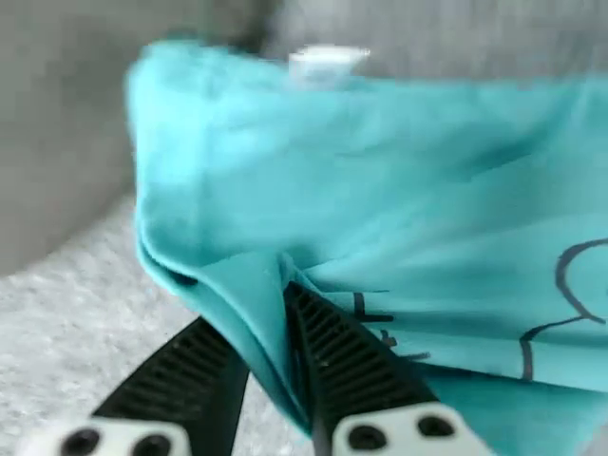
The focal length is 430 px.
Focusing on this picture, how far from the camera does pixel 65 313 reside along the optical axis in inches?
6.13

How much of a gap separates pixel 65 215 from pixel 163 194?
0.039 m

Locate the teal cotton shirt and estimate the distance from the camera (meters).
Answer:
(399,189), 0.122 meters

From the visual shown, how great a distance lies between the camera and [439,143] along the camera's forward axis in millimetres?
114

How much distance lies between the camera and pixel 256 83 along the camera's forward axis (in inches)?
4.32

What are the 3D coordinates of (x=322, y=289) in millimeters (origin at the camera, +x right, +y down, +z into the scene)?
(9, 21, 135)

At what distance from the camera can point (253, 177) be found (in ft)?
0.394

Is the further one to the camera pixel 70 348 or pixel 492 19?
pixel 70 348

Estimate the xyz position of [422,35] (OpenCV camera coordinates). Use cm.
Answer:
(3.5, -5.0, 11.6)

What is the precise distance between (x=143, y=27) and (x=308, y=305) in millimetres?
84

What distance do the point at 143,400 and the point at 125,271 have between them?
0.072 metres

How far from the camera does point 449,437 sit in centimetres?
7.3

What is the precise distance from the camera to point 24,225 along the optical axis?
13.6 centimetres

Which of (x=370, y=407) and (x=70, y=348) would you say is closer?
(x=370, y=407)

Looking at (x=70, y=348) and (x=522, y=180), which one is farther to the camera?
(x=70, y=348)

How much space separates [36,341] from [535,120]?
7.07 inches

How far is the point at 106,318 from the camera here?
0.157 meters

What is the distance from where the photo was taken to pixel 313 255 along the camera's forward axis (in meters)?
0.131
